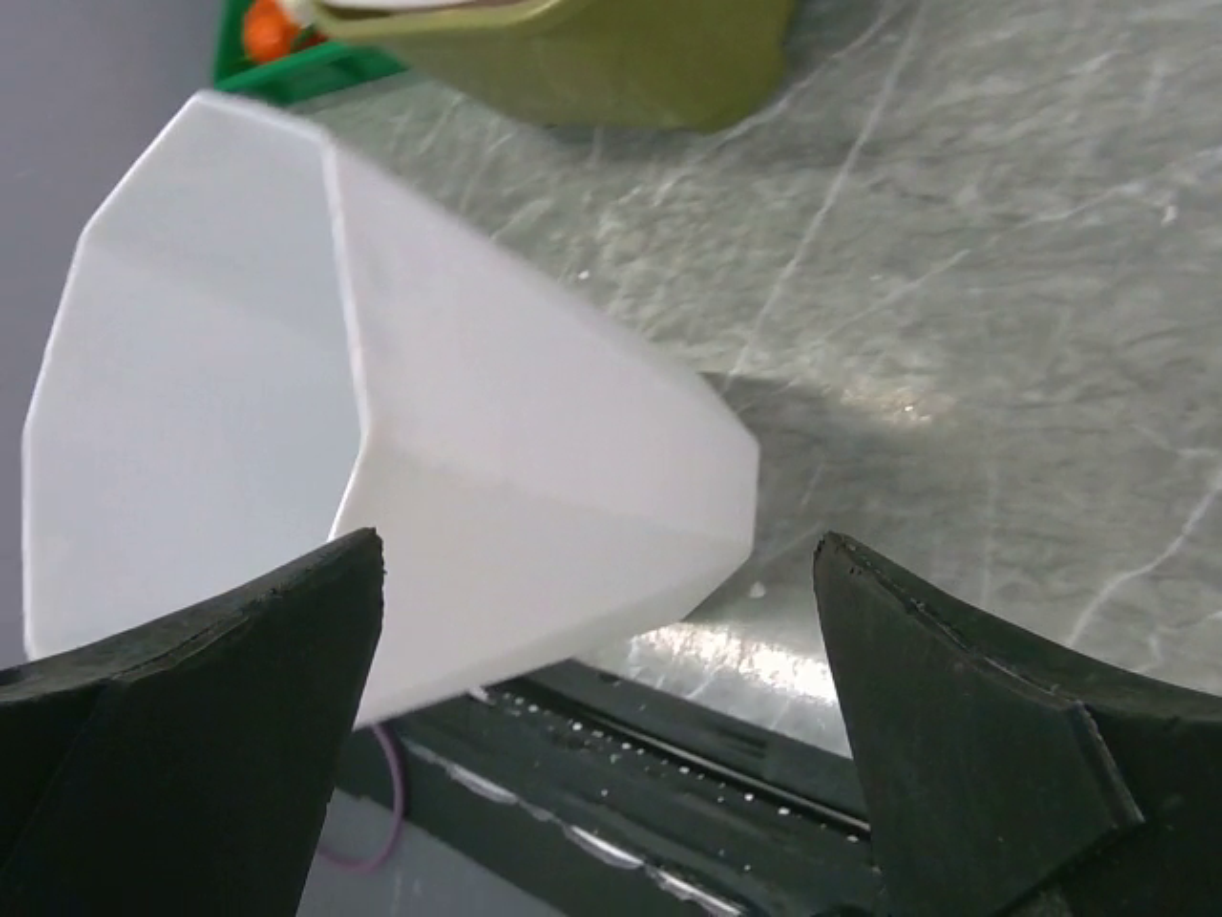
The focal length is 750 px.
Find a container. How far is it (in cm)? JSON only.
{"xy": [294, 362], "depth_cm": 35.3}
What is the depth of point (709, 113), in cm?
44.3
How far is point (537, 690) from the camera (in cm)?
50.7
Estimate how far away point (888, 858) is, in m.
0.107
